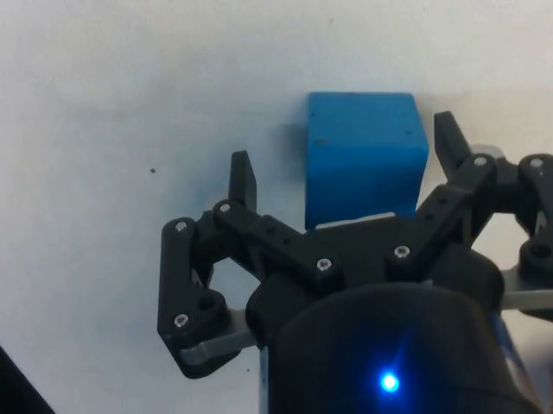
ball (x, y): No ball in view
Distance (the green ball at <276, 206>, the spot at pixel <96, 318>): Not in frame
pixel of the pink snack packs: No pink snack packs visible
